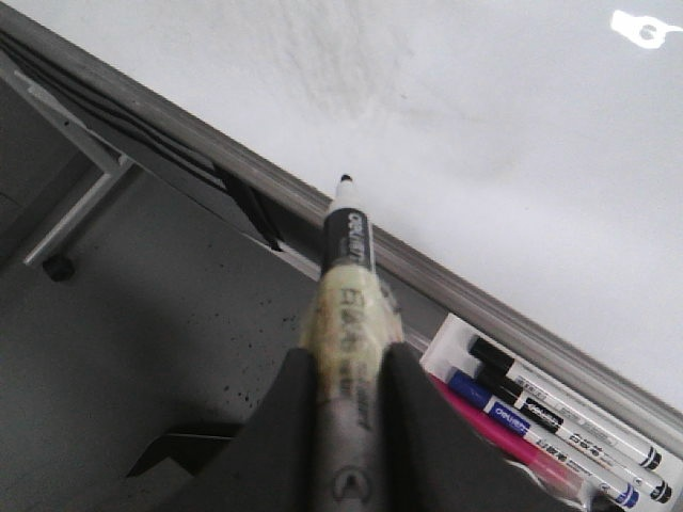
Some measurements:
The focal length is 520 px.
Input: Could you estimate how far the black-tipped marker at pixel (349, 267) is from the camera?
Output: ~0.138 meters
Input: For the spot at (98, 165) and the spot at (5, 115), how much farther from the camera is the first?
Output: ~0.194 meters
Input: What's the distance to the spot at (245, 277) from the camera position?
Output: ~1.176 meters
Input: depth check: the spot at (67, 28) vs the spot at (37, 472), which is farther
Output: the spot at (37, 472)
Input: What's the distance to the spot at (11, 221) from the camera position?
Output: ~1.192 meters
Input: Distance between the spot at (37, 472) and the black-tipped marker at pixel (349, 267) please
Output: ~1.228 meters
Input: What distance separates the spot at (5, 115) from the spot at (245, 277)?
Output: ~0.560 meters
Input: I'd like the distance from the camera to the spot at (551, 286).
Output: ~0.243 meters
